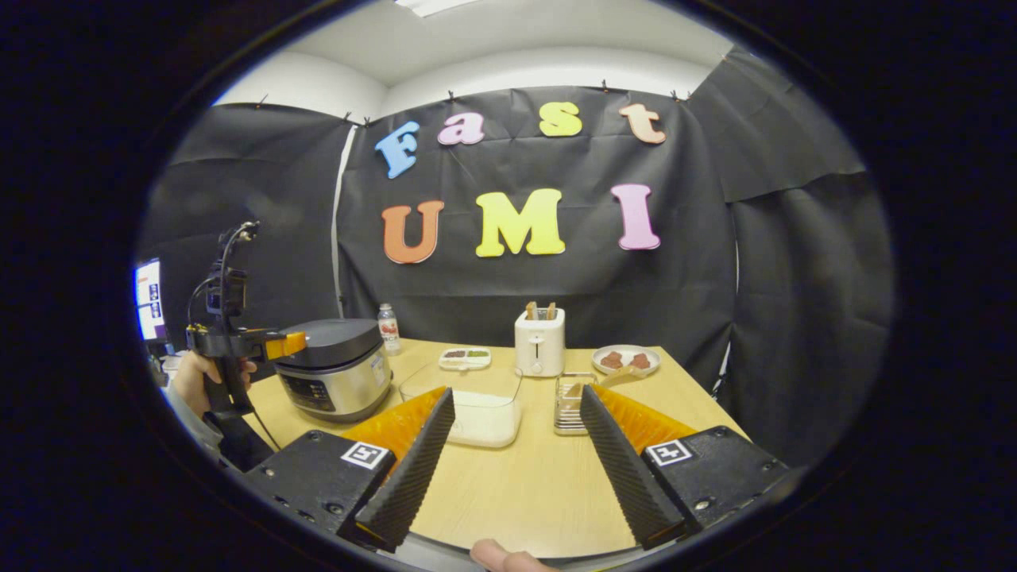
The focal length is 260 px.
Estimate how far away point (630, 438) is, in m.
0.08
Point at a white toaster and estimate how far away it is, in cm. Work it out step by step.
Location: (538, 332)
Opposite edges: (515, 342), (563, 342)
Span in the image = 563 - 515 = 48 px
Real span ≈ 11.9 cm
Depth = focal length × real span / span in the image = 260 × 11.9 / 48 = 64.5 cm
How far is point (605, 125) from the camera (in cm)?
86.7
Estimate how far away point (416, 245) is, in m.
1.00
